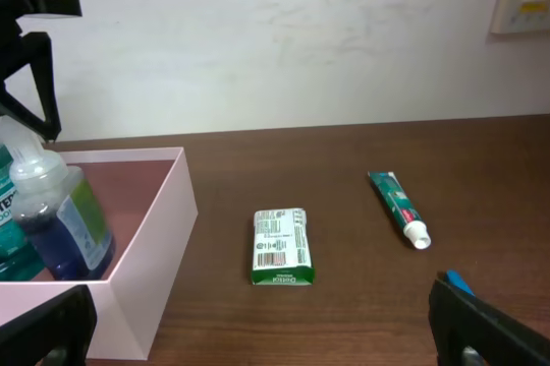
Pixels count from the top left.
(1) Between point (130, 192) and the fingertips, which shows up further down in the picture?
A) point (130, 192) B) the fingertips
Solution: B
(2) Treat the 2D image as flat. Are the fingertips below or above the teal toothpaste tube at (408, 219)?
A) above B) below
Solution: B
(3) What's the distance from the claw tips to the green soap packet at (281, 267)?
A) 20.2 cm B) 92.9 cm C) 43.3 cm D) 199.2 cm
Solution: A
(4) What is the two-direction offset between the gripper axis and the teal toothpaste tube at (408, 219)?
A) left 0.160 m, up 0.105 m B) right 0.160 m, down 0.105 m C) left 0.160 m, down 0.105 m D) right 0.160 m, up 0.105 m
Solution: B
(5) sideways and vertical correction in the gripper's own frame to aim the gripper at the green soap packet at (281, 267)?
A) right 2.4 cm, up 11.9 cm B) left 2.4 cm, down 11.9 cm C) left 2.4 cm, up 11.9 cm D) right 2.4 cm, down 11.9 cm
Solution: D
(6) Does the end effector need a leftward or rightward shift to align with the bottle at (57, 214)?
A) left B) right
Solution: A
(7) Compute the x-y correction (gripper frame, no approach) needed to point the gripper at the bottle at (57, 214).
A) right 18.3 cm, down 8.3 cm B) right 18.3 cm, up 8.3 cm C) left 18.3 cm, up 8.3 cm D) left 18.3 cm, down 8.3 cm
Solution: D
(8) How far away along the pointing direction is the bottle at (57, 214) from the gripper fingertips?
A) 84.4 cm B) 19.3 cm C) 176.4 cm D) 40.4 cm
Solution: B
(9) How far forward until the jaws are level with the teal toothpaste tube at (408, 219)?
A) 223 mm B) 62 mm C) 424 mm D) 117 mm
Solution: A
